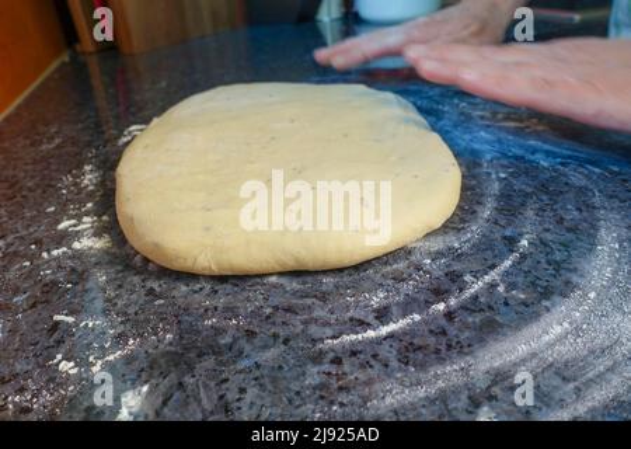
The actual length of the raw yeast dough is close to 240 mm.
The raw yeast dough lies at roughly 538 mm from the camera.
